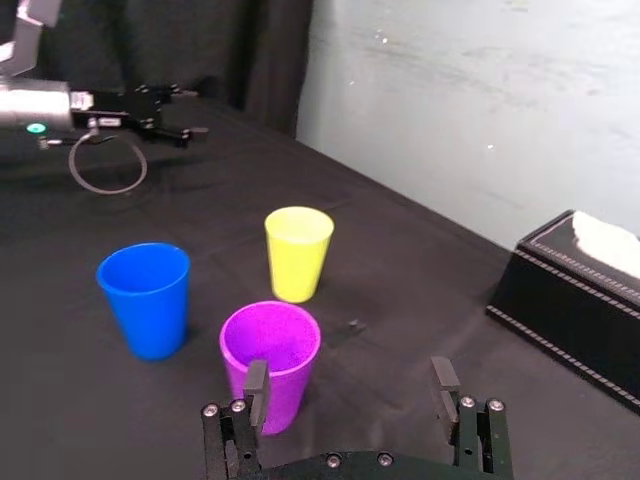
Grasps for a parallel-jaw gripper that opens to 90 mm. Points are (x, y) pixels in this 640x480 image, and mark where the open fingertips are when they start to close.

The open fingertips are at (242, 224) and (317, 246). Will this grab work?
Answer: No

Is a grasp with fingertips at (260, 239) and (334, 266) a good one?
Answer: Yes

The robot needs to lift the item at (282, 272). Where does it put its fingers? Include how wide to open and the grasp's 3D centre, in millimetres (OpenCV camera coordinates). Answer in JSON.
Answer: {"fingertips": [[254, 245], [339, 253]], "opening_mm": 85, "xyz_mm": [-26, 3, 392]}

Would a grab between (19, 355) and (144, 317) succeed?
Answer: No

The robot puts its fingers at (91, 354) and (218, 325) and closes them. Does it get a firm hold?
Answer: No

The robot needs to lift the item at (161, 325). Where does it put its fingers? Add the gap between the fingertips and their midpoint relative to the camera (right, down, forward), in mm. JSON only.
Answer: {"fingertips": [[90, 308], [204, 285]], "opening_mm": 86, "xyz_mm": [-139, 40, 314]}

